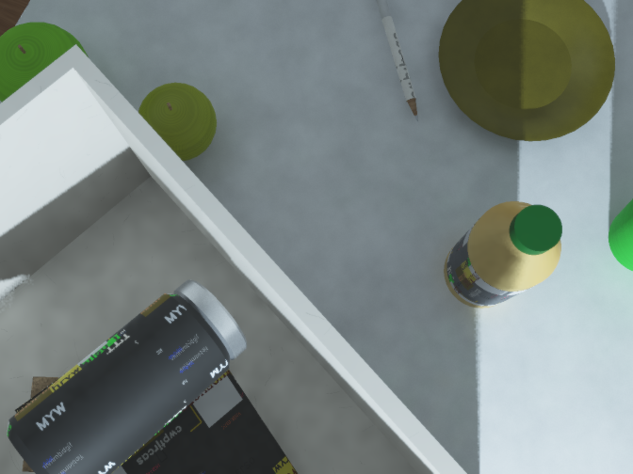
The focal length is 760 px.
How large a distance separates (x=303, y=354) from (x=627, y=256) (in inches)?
10.73

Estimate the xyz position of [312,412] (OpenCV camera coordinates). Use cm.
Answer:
(-0.3, 14.1, 61.1)

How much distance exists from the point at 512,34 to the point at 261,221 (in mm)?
280

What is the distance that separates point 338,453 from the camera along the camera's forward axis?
0.60 m

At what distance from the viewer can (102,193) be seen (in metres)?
0.61

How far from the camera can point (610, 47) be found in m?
0.66

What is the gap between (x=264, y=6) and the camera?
0.69 meters

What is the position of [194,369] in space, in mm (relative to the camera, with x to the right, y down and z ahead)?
(-78, 84, 485)

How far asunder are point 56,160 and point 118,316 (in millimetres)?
164

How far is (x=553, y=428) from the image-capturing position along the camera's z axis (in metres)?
0.61

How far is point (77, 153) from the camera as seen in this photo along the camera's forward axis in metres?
0.53

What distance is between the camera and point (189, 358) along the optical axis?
482mm

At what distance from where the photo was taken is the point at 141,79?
0.67m

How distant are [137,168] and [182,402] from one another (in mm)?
215

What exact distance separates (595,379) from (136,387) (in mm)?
371

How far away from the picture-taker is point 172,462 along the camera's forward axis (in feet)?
1.76

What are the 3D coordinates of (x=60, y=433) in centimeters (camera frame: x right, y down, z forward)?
(-15.1, 11.6, 45.2)
